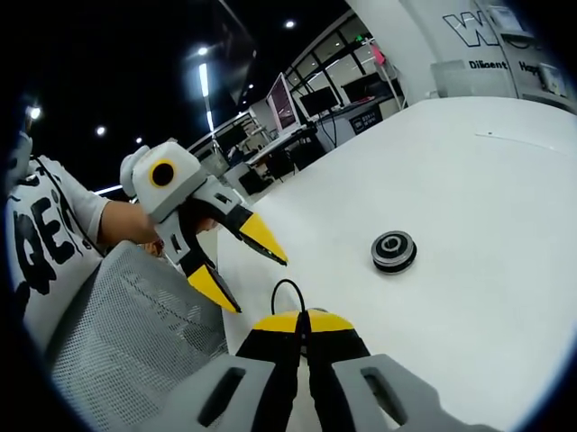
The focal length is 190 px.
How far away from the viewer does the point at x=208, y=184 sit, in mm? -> 186 mm
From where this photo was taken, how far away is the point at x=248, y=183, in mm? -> 3312 mm
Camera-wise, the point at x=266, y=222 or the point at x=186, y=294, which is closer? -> The point at x=186, y=294
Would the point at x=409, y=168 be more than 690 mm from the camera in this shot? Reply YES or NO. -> NO
